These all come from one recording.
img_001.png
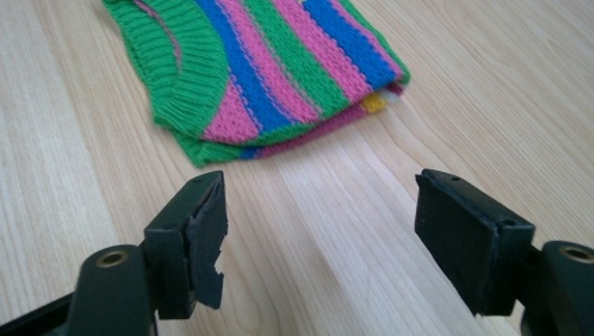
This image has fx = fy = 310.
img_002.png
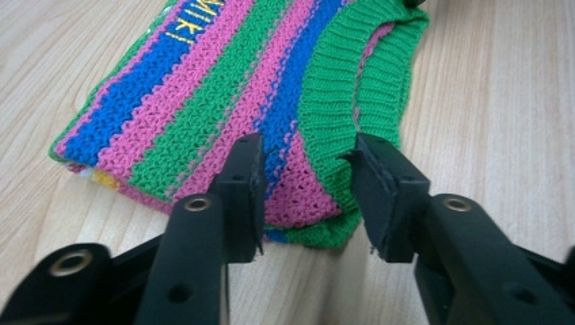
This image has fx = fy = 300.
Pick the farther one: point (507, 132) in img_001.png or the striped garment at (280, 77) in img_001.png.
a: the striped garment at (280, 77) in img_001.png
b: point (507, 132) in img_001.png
b
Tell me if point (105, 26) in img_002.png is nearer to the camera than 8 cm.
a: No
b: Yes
a
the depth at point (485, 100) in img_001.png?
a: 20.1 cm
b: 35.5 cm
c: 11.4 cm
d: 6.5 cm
a
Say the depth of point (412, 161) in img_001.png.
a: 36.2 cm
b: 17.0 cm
b
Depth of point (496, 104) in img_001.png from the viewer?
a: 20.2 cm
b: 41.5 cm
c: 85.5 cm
a
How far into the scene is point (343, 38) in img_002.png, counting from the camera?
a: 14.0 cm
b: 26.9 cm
a
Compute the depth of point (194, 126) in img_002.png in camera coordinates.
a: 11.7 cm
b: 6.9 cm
a
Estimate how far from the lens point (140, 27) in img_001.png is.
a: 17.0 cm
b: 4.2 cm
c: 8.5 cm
a
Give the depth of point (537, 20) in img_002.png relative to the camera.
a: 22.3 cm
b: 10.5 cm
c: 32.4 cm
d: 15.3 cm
d
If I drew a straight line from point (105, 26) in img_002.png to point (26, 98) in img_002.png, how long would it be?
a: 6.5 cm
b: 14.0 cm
a
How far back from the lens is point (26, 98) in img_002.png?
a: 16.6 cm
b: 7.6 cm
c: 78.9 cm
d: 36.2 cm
a
